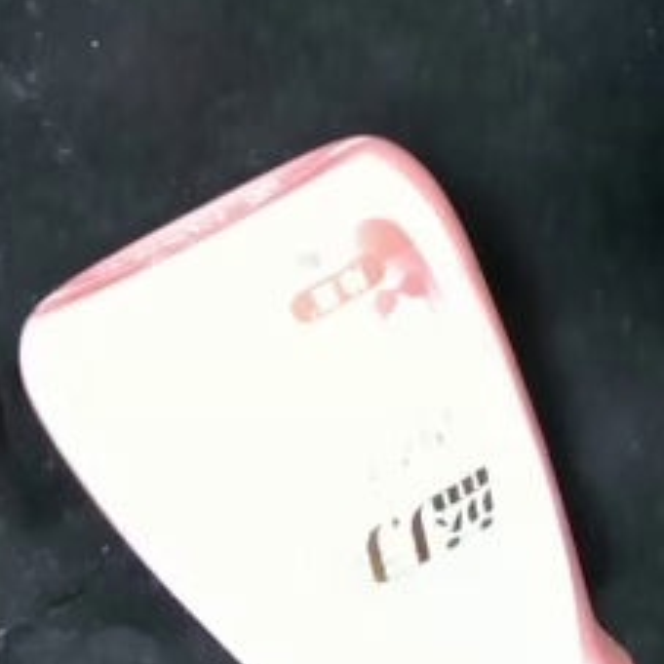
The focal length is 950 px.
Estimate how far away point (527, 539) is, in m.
0.115
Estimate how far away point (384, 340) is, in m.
0.105
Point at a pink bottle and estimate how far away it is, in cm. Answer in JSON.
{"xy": [282, 405], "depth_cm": 10.6}
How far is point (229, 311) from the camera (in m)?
0.103
